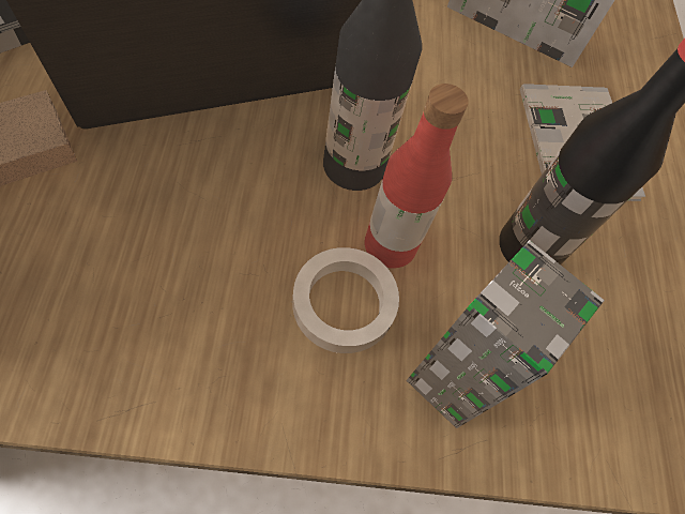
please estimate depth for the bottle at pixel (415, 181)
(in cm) 47
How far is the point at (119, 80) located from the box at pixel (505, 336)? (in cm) 47
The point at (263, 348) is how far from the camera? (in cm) 55
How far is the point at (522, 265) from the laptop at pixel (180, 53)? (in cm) 41
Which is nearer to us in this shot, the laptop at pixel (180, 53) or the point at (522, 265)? point at (522, 265)
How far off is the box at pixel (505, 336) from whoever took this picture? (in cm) 36
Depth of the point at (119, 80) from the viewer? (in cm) 58
